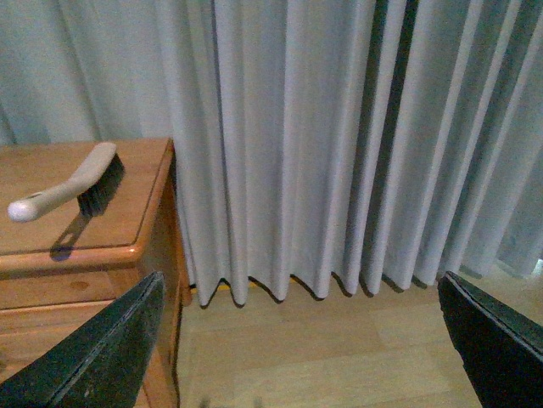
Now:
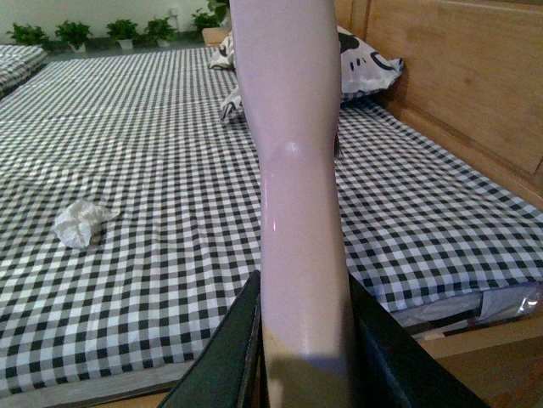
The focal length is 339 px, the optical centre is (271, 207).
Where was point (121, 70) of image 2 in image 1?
hidden
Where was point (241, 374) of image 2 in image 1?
on the gripper
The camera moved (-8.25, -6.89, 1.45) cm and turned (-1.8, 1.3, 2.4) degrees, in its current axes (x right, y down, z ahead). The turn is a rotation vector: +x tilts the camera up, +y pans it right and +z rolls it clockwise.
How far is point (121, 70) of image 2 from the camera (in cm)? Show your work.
Match in image 1: hidden, so can't triangulate
Depth by eye ≈ 123.4 cm
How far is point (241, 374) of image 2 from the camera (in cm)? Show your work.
Match in image 1: it moves with the camera, so can't triangulate
Depth by eye ≈ 6.4 cm
